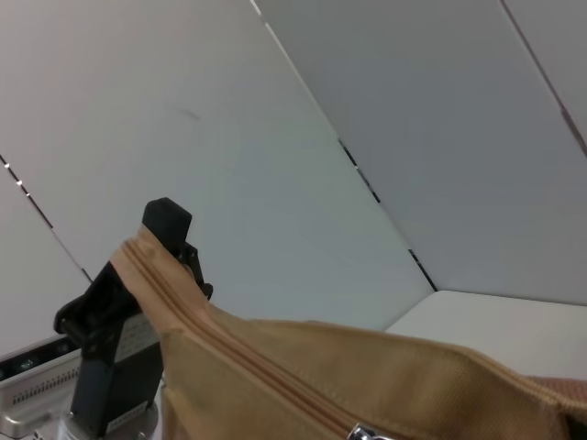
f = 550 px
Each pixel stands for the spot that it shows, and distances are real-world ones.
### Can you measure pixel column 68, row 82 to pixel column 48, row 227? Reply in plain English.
It's about 187 mm.

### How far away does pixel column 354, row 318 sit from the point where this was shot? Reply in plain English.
The depth is 826 mm.

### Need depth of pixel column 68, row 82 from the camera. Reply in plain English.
Its depth is about 713 mm.

